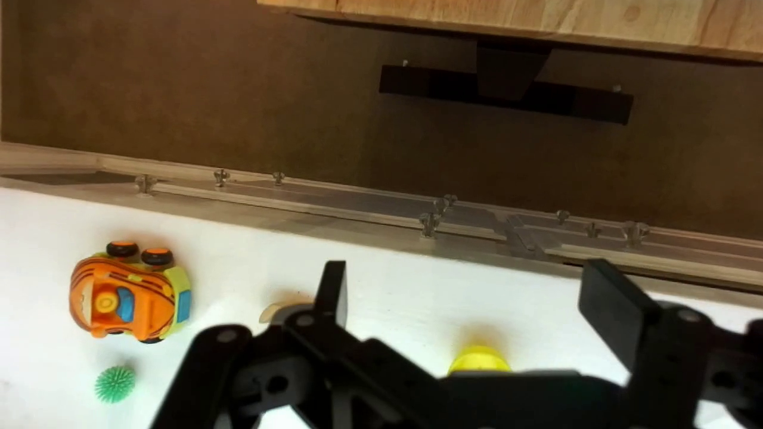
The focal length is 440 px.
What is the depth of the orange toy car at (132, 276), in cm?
45.0
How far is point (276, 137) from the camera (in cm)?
128.1
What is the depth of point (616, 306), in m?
0.14
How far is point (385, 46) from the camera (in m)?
1.17
